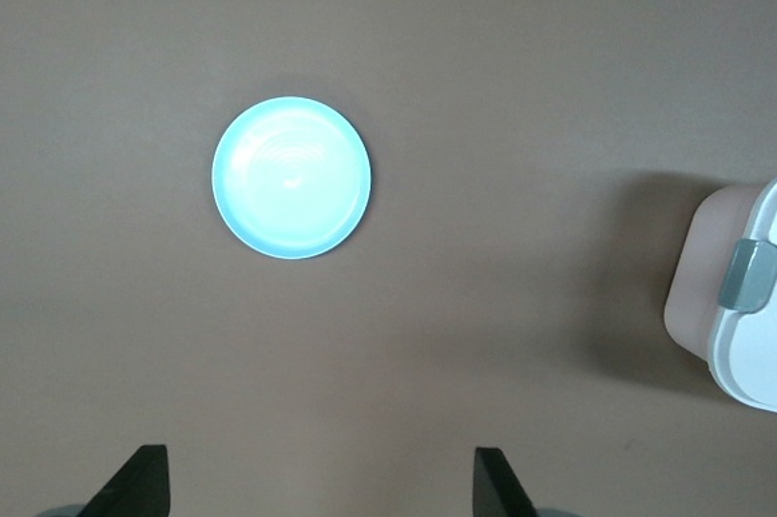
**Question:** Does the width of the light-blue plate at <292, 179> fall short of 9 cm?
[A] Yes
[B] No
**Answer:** [B] No

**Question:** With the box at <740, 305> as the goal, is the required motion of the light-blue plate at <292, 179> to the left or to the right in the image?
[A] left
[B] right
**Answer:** [B] right

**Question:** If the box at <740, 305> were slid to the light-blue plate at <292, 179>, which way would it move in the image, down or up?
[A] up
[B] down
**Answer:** [A] up

